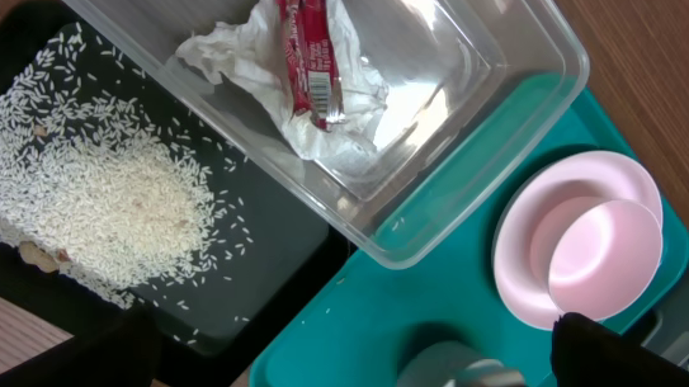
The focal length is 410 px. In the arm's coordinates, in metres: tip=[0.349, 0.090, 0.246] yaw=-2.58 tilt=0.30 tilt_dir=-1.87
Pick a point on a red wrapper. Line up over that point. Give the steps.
Red wrapper: at (296, 3)
Spot straight below the gripper: (287, 153)
Offset right in the picture ≈ 0.008 m
Offset up in the picture ≈ 0.100 m
Picture right, in the arm's axes = (cos(yaw), sin(yaw)) = (cos(-2.58), sin(-2.58)) = (-0.846, -0.533)
Picture up, in the arm's axes = (-sin(yaw), cos(yaw)) = (0.533, -0.846)
Move = offset right × picture right + offset up × picture up = 0.008 × (-0.846, -0.533) + 0.100 × (0.533, -0.846) = (0.047, -0.089) m
Goal = tip + move = (0.349, 0.090) + (0.047, -0.089) = (0.396, 0.001) m
Length of the move = √(0.047² + (-0.089)²) = 0.101 m
Lined up to begin with (within 0.02 m)? 0.101 ≥ 0.02, so no
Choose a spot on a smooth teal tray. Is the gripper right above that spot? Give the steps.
Smooth teal tray: at (383, 312)
Spot straight below the gripper: (287, 153)
Offset right in the picture ≈ 0.088 m
Offset up in the picture ≈ -0.163 m
Picture right, in the arm's axes = (cos(yaw), sin(yaw)) = (cos(-2.58), sin(-2.58)) = (-0.846, -0.533)
Picture up, in the arm's axes = (-sin(yaw), cos(yaw)) = (0.533, -0.846)
Move = offset right × picture right + offset up × picture up = 0.088 × (-0.846, -0.533) + (-0.163) × (0.533, -0.846) = (-0.161, 0.091) m
Goal = tip + move = (0.349, 0.090) + (-0.161, 0.091) = (0.188, 0.181) m
Length of the move = √((-0.161)² + 0.091²) = 0.185 m
Lined up (within 0.02 m)? 0.185 ≥ 0.02, so no
